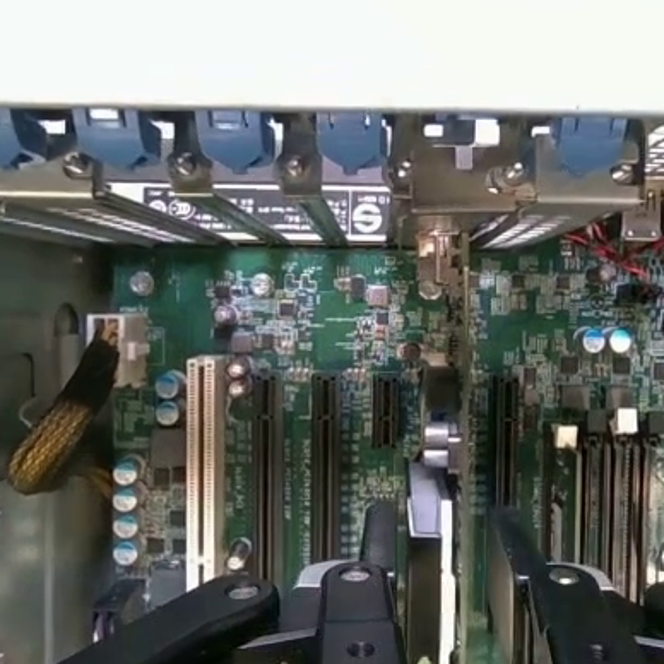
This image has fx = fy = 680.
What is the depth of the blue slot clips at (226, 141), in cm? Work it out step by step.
Real span ≈ 1.3 cm
Endpoints: (199, 141), (274, 141)
Span in pixels = 274 − 199 = 75 px
Depth = focal length × real span / span in pixels = 680 × 1.3 / 75 = 11.8 cm
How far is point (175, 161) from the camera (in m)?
0.124
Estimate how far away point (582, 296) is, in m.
0.237
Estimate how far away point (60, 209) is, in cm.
14.0
